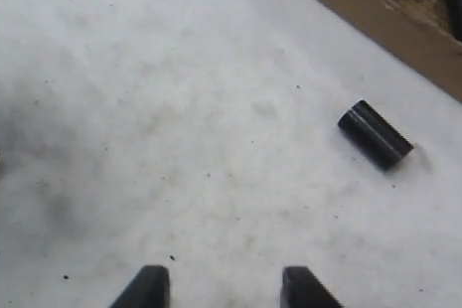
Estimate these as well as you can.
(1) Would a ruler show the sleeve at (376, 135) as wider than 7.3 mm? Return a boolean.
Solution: true
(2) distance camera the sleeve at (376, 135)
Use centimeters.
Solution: 23.1 cm
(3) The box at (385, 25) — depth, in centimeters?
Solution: 24.4 cm
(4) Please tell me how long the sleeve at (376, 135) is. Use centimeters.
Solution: 3.4 cm
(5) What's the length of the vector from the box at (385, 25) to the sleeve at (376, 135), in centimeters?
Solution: 5.8 cm
